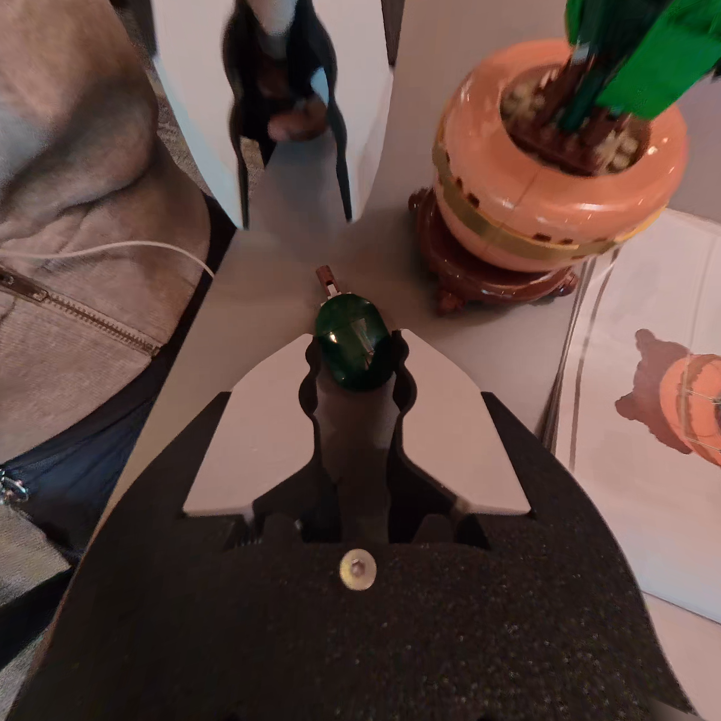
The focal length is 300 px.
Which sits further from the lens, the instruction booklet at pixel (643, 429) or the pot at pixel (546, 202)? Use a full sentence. Given the pot at pixel (546, 202) and the instruction booklet at pixel (643, 429), the farther one from the lens is the instruction booklet.
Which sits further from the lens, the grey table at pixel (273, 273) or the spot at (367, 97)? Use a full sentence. Given the spot at (367, 97) and the grey table at pixel (273, 273), the farther one from the lens is the grey table at pixel (273, 273).
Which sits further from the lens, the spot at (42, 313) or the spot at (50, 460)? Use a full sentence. Given the spot at (50, 460) and the spot at (42, 313), the farther one from the lens is the spot at (50, 460).
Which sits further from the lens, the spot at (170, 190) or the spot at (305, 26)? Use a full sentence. Given the spot at (305, 26) and the spot at (170, 190), the farther one from the lens is the spot at (170, 190).
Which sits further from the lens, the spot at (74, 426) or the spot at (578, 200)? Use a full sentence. Given the spot at (578, 200) and the spot at (74, 426), the farther one from the lens is the spot at (74, 426).
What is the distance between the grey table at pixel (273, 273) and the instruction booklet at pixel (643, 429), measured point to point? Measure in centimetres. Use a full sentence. The actual distance between the grey table at pixel (273, 273) and the instruction booklet at pixel (643, 429) is close to 19.9 centimetres.
